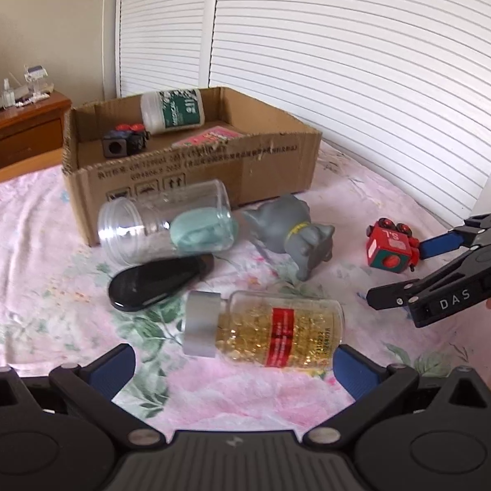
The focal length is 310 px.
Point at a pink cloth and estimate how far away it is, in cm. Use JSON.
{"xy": [26, 303], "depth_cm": 20.4}
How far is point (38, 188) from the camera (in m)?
0.32
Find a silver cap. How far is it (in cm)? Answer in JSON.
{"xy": [204, 305], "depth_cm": 17.0}
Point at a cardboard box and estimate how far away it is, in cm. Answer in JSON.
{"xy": [268, 162], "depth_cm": 28.2}
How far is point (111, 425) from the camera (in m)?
0.06
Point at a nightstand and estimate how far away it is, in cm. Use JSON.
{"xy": [17, 134], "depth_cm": 78.5}
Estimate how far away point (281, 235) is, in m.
0.24
